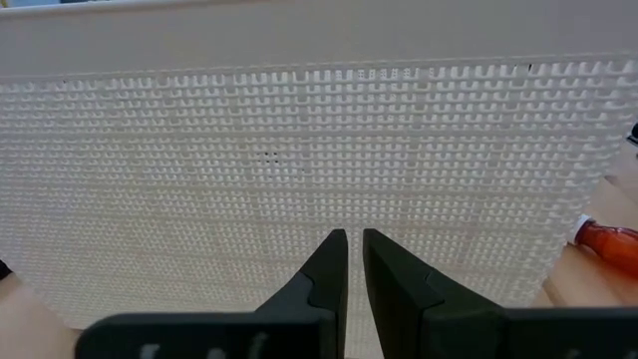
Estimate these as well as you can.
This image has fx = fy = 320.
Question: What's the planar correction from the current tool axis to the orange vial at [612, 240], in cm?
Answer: 24.6 centimeters to the right / 8.9 centimeters down.

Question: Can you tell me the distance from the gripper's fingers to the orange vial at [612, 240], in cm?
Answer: Around 30.3 centimeters.

